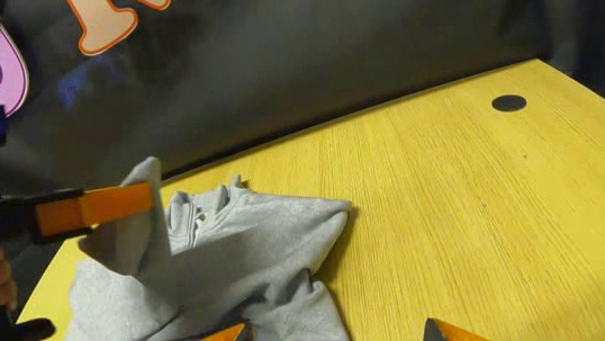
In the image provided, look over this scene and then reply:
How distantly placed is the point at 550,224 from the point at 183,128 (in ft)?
1.99

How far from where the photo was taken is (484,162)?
39.1 cm

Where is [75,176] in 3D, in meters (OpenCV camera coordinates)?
(-0.509, 0.011, 0.695)

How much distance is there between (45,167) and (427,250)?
31.21 inches

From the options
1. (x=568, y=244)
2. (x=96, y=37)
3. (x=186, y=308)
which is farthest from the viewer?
(x=96, y=37)

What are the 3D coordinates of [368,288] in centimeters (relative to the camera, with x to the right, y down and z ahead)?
(6.0, 12.4, 31.3)

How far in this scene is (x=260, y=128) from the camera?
653mm

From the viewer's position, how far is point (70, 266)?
1.985 feet

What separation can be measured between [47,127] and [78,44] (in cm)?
21.8

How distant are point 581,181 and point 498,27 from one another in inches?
14.66

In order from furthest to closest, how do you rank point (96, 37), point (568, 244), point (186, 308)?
1. point (96, 37)
2. point (186, 308)
3. point (568, 244)

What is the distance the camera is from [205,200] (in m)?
0.58

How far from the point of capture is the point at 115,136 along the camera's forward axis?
0.65 meters

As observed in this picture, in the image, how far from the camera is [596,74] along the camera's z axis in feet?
1.69

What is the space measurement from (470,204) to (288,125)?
15.31 inches

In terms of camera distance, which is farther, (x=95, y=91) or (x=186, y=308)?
(x=95, y=91)

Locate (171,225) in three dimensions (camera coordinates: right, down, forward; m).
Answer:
(-0.213, 0.099, 0.550)

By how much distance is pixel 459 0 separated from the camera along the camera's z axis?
1.628 feet

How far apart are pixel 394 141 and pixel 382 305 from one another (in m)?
0.29

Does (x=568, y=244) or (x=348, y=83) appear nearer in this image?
(x=568, y=244)

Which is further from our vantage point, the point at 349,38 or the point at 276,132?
the point at 276,132

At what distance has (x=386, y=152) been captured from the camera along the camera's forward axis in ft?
1.61

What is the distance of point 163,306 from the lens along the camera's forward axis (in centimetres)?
32.7
